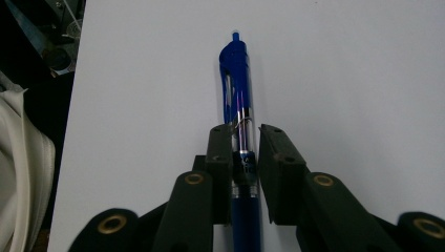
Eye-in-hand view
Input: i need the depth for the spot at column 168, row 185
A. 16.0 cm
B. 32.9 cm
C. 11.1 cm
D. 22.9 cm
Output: C
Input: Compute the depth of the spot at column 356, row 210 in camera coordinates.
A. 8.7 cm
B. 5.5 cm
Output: B
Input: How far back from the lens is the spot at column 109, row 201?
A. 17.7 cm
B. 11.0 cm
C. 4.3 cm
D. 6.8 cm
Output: B
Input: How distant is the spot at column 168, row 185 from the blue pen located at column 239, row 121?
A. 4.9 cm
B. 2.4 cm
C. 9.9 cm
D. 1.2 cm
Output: A
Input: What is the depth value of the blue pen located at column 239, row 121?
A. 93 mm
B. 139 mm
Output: A
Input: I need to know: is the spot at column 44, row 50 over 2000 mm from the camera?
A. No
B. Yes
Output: A
